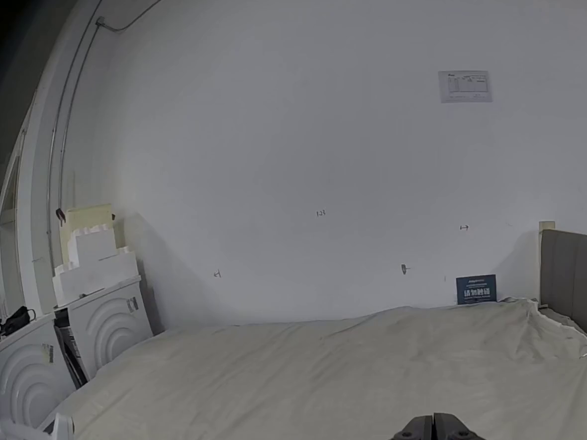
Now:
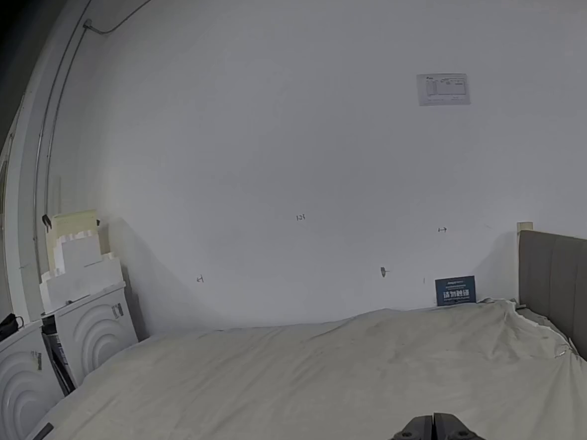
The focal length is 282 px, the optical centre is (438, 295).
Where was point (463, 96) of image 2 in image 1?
[485, 93]
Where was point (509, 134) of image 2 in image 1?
[531, 132]
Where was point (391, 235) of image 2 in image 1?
[412, 233]
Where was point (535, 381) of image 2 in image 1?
[560, 381]
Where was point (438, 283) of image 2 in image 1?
[459, 281]
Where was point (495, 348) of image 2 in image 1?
[518, 347]
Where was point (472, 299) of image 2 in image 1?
[493, 298]
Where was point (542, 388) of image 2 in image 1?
[568, 388]
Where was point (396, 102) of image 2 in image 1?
[417, 98]
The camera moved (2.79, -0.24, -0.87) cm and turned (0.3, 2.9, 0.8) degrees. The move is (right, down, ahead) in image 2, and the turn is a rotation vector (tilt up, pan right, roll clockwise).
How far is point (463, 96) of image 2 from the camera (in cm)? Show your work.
Match in image 1: (485, 93)
Lens distortion: too large to triangulate
Depth by eye: about 104.9 cm
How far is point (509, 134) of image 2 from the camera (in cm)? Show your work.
Match in image 1: (531, 132)
Lens distortion: too large to triangulate
Depth by eye: about 111.7 cm
